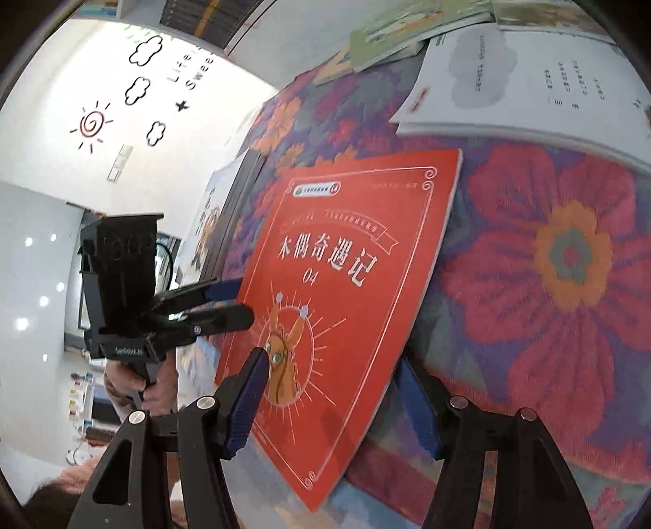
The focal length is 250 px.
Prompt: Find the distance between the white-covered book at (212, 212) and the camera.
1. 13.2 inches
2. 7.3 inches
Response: 1.

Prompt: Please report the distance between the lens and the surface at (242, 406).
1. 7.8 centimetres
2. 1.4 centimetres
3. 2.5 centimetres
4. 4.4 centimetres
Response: 1.

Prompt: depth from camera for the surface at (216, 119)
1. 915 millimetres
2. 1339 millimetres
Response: 2.

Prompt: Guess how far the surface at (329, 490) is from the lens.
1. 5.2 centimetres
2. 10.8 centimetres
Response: 2.

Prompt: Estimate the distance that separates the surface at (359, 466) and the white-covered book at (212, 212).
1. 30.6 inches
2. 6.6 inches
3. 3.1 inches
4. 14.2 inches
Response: 4.

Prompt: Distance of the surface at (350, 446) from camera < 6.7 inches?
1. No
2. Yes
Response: 2.

